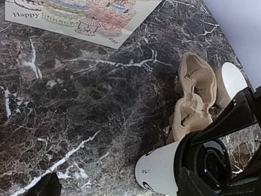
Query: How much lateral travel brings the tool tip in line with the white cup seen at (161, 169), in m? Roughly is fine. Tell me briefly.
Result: It's 0.05 meters to the right.
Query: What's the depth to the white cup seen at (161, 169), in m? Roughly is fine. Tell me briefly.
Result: 0.22 meters, roughly.
